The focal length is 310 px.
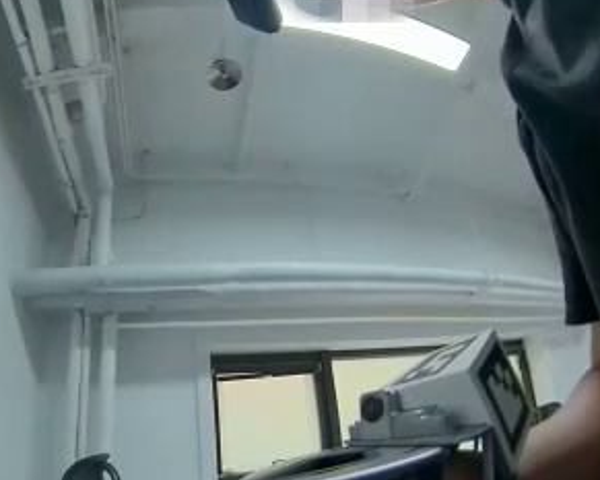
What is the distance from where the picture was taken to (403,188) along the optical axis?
11.003ft

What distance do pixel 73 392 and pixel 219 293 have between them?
103.6 centimetres

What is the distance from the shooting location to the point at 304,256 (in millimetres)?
2438

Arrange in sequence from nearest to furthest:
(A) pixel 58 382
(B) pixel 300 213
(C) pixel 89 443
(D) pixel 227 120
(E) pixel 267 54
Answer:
(C) pixel 89 443 → (A) pixel 58 382 → (E) pixel 267 54 → (D) pixel 227 120 → (B) pixel 300 213

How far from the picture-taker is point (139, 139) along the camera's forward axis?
2.280m

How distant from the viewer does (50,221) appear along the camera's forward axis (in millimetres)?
1808

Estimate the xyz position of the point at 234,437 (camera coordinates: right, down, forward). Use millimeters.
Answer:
(-368, 1365, 1875)

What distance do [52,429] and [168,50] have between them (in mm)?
2606

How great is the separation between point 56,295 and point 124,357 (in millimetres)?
629

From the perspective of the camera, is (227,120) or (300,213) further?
(300,213)

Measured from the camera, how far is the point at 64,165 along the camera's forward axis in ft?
5.025

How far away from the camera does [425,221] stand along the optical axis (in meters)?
3.289

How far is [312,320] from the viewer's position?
2.361m

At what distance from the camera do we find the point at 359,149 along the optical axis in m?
2.981

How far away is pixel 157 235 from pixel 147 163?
0.730m

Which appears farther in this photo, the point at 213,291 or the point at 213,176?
the point at 213,176

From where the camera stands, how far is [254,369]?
6.974ft

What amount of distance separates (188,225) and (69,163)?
3.101 feet

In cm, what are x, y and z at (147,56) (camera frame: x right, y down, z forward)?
(-86.2, -127.3, 187.3)

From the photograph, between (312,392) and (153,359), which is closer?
(153,359)

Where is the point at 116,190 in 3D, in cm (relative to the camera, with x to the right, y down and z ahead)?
(-135.9, -46.2, 219.1)

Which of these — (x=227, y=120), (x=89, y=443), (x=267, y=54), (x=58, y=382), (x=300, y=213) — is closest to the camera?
(x=89, y=443)

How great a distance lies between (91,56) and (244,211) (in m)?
1.514
